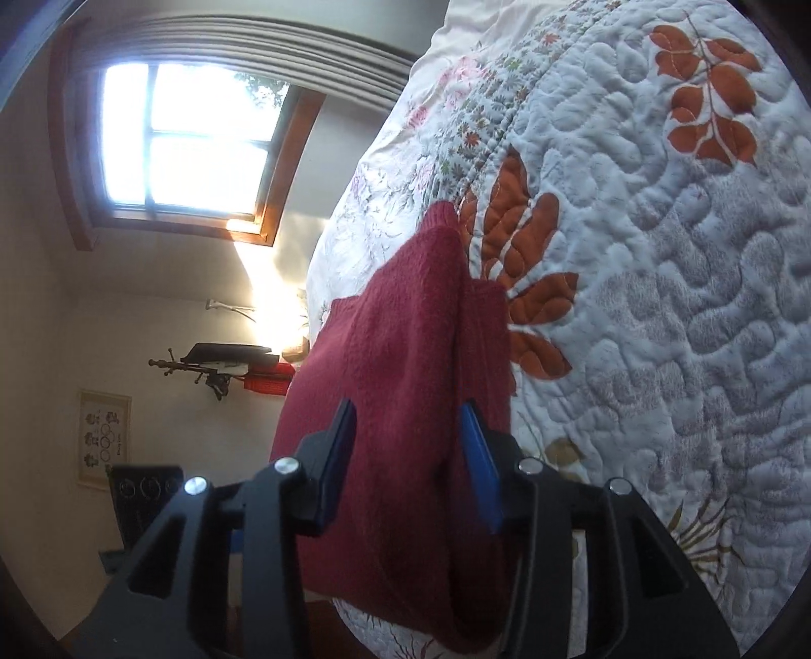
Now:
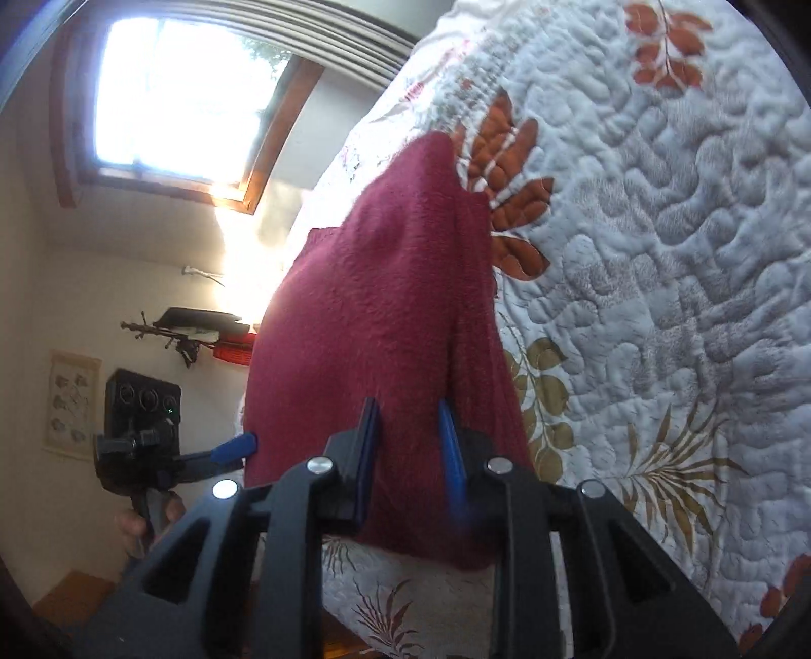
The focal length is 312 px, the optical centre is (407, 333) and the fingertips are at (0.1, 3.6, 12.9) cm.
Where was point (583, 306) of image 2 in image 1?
[604, 413]
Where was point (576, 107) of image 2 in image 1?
[602, 178]
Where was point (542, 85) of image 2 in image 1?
[561, 150]
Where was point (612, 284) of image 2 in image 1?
[635, 395]
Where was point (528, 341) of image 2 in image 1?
[547, 440]
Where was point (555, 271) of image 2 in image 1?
[577, 376]
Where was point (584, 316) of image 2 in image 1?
[604, 421]
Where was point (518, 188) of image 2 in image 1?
[538, 279]
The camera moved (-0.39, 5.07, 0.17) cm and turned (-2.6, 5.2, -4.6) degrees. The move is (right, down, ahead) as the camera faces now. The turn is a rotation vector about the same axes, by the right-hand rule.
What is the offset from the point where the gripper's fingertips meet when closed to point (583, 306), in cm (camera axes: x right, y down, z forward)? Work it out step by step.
Same point in image 1: (604, 413)
Lens distortion: too large to triangulate
Estimated depth ≈ 12.6 cm
Right of the camera ≈ 8.1 cm
Down from the camera ≈ -1.2 cm
Offset = (right, down, depth) - fingertips = (8.1, -1.2, 12.6) - (0.1, 3.6, 12.9) = (8.0, -4.8, -0.3) cm
If I closed now, would that point be between the fingertips? no
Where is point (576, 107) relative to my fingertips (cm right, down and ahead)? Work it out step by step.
Same point in image 1: (602, 178)
Lens distortion: too large to triangulate
Estimated depth ≈ 11.6 cm
Right of the camera ≈ 9.1 cm
Down from the camera ≈ -12.2 cm
Offset = (right, down, depth) - fingertips = (9.1, -12.2, 11.6) - (0.1, 3.6, 12.9) = (9.0, -15.8, -1.3) cm
If I closed now, would that point be between the fingertips? no
